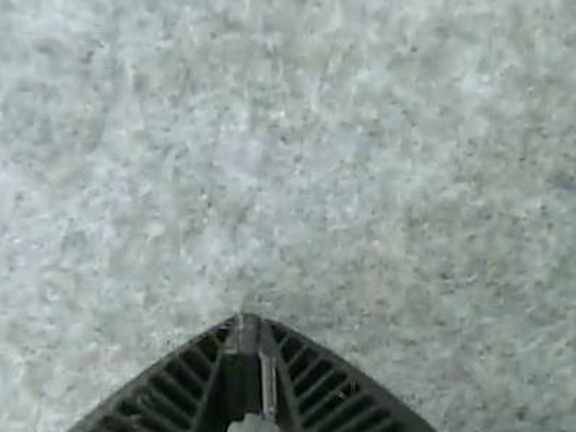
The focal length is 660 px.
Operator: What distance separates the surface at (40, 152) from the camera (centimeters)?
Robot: About 11.5 cm
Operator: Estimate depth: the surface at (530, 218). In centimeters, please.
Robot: About 11.7 cm
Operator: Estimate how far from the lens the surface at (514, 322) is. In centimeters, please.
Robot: About 11.8 cm
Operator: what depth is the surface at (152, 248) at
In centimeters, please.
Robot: About 11.7 cm
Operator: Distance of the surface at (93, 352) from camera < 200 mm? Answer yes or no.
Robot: Yes
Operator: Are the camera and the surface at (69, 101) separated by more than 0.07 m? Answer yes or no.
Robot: Yes
